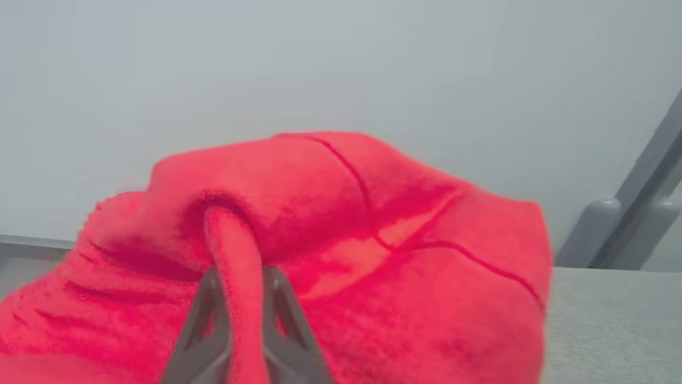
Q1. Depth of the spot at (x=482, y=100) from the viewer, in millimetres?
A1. 549 mm

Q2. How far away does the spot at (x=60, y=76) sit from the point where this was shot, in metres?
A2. 0.518 m

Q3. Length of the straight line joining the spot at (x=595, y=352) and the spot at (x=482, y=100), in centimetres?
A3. 31.8 cm

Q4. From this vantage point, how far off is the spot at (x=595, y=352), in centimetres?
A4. 29.9 cm

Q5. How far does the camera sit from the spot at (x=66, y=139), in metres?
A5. 0.575 m

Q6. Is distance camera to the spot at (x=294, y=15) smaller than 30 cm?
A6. No

